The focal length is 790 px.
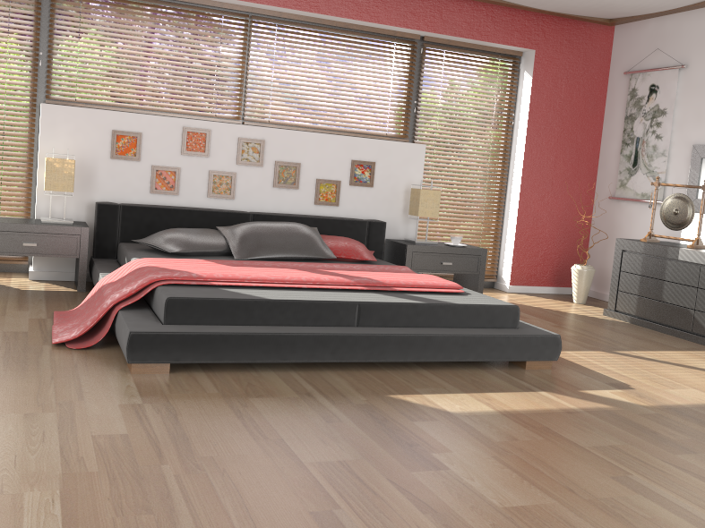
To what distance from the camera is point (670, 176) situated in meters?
6.36

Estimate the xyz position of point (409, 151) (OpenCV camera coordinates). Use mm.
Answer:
(459, -900, 6346)

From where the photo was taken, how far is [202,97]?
19.7ft

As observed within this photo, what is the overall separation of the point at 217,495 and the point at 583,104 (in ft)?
18.9

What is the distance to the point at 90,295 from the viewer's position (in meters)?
4.36

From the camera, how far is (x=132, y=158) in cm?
555

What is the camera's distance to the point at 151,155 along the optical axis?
5.61 m

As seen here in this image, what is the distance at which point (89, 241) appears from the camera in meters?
5.53

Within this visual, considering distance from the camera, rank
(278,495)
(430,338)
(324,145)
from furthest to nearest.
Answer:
(324,145), (430,338), (278,495)

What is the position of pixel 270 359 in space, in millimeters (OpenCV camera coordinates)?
(-367, 425, 3548)

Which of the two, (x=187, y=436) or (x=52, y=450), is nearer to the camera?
(x=52, y=450)

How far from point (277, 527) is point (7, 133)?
4375mm

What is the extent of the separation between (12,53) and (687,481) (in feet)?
16.1

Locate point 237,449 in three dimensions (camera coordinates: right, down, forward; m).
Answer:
(-0.37, 0.60, 2.59)

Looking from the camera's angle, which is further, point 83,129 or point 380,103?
point 380,103

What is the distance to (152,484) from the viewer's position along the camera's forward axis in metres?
2.26

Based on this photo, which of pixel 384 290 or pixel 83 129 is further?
pixel 83 129

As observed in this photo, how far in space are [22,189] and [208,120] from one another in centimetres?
141

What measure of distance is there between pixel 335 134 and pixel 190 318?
3207mm

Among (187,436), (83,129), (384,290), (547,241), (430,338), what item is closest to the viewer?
(187,436)

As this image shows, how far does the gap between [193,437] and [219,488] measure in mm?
426

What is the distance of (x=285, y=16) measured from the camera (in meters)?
6.08

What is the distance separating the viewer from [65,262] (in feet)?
18.0
